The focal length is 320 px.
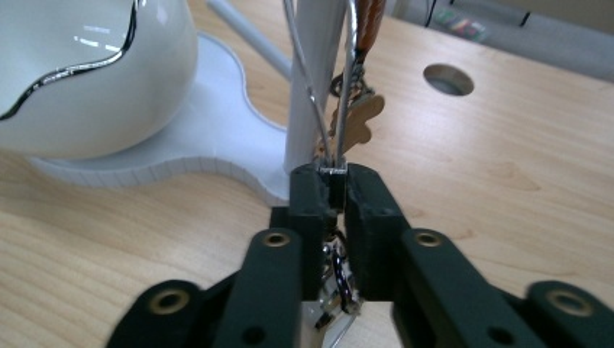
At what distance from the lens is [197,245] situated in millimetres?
182

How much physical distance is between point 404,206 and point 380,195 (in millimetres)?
135

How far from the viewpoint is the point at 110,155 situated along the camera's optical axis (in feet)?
0.64

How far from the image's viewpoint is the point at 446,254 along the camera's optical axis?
0.217 feet

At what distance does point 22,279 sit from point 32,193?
2.17 inches

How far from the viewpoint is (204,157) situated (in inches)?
8.03

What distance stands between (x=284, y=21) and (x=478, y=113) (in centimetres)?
21.5

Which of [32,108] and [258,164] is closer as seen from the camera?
[32,108]

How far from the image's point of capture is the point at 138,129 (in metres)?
0.17

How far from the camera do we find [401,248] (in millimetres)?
72

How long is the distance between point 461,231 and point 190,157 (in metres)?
0.18

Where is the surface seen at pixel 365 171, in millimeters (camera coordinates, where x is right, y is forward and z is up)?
(20, 104, 1)

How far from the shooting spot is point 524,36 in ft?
5.64

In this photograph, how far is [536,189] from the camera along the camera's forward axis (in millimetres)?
233

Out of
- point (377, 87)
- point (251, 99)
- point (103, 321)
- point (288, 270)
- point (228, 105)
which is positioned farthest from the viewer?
point (377, 87)

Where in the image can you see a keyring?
(359,123)

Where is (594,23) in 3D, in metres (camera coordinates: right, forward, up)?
(1.005, 1.095, 0.522)

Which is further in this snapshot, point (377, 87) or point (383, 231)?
point (377, 87)
